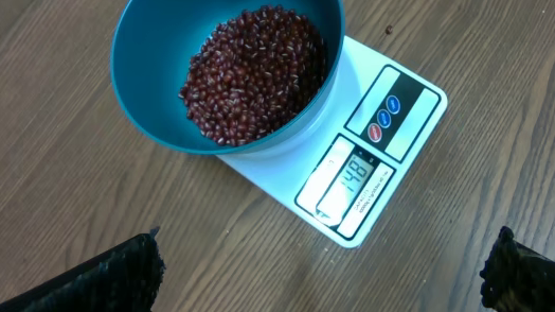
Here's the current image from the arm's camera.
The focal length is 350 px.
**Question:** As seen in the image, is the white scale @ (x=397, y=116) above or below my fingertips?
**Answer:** above

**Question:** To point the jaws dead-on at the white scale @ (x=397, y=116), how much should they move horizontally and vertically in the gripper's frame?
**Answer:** right: 56 mm, down: 41 mm

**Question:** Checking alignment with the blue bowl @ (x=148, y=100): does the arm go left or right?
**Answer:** left

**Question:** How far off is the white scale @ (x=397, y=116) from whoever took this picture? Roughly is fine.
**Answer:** ~285 mm

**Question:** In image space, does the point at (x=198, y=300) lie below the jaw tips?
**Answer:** yes

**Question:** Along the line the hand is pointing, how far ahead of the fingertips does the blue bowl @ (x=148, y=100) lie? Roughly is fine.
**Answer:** ~167 mm

